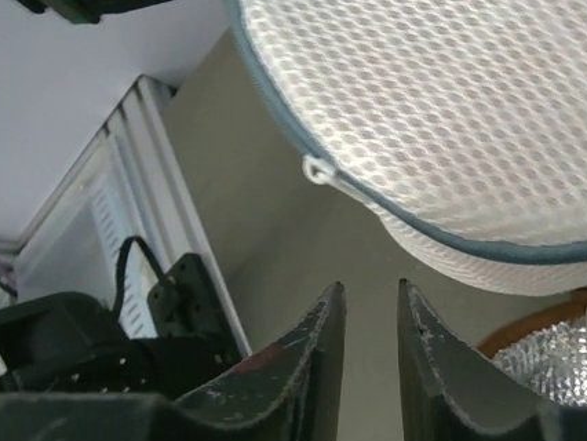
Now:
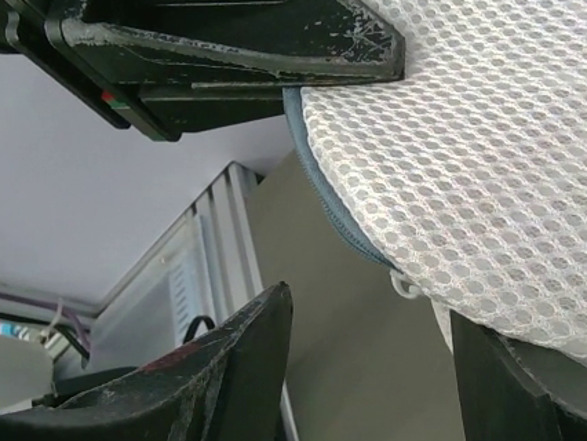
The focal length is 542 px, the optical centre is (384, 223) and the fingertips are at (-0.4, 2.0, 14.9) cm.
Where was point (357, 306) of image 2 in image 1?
[293, 205]
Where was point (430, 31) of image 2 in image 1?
out of view
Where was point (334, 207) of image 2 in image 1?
[269, 89]
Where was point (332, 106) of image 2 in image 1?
out of view
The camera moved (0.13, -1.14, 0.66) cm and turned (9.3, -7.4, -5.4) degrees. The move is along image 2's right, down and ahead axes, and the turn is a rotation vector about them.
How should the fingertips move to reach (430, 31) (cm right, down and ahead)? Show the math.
Same point in image 1: out of view, so can't triangulate
Estimated depth ≈ 13.9 cm
Right of the camera = (x − centre x) × depth / focal length = (430 − 384) × 13.9 / 542 = 1.2 cm
Down from the camera = (y − centre y) × depth / focal length = (31 − 223) × 13.9 / 542 = -4.9 cm
From the fingertips = (right, down, depth) − fingertips = (1.2, -4.9, 13.9) − (-0.4, 2.0, 14.9) = (1.6, -6.9, -1.0) cm
Would closing now pinch that exact spot? no
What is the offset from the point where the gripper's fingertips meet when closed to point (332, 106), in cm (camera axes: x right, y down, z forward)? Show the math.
Same point in image 1: out of view, so can't triangulate
Estimated depth ≈ 13.7 cm
Right of the camera = (x − centre x) × depth / focal length = (332 − 384) × 13.7 / 542 = -1.3 cm
Down from the camera = (y − centre y) × depth / focal length = (106 − 223) × 13.7 / 542 = -3.0 cm
From the fingertips = (right, down, depth) − fingertips = (-1.3, -3.0, 13.7) − (-0.4, 2.0, 14.9) = (-0.9, -5.0, -1.2) cm
Would closing now pinch that exact spot? no
